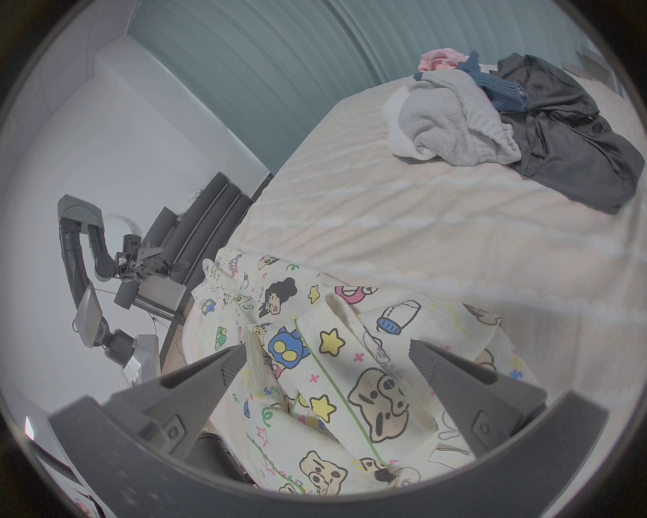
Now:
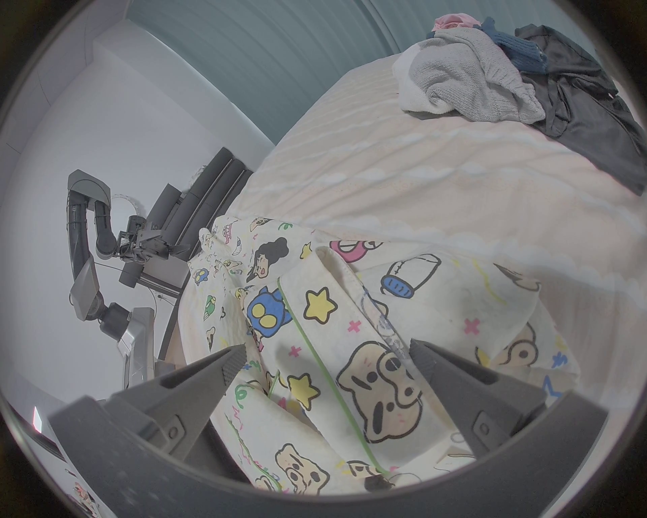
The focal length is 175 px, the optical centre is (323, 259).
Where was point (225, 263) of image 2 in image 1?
[236, 298]
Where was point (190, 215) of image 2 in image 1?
[187, 237]
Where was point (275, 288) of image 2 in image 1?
[293, 328]
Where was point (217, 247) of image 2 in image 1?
[224, 280]
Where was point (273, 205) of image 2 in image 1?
[276, 242]
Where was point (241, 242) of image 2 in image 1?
[248, 277]
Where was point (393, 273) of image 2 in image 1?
[386, 316]
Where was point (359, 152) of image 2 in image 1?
[354, 197]
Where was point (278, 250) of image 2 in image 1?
[287, 289]
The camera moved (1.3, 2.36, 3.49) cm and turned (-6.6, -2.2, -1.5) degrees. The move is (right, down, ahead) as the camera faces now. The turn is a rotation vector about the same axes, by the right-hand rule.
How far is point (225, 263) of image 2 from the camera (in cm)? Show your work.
Same point in image 1: (236, 298)
Lens distortion: too large to triangulate
Depth ~ 24.8 cm
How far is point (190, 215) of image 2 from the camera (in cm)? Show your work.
Same point in image 1: (187, 237)
Lens distortion: too large to triangulate
Depth ~ 141.0 cm
